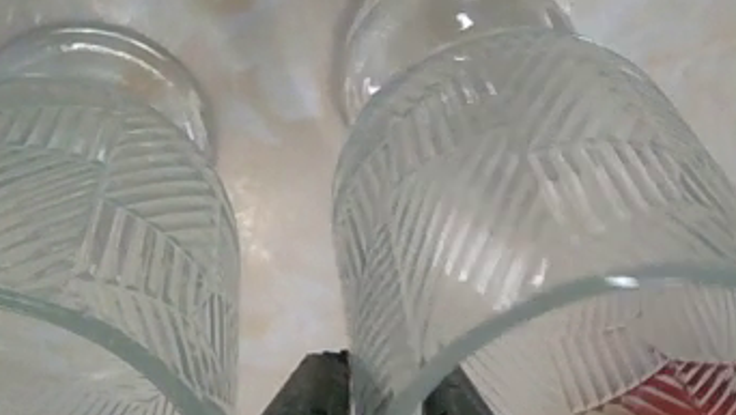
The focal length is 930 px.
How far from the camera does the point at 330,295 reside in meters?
0.24

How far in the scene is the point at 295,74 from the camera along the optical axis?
0.22 meters

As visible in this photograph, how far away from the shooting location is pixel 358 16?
0.21 m

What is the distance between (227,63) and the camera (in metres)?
0.21

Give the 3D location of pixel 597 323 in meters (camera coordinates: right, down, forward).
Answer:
(0.064, 0.032, 0.254)

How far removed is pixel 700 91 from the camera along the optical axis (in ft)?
0.75

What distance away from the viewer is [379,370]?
12.0 cm

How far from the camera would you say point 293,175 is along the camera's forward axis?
22.7 centimetres

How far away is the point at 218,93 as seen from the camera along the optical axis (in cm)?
21.6

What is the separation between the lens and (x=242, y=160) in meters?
0.22
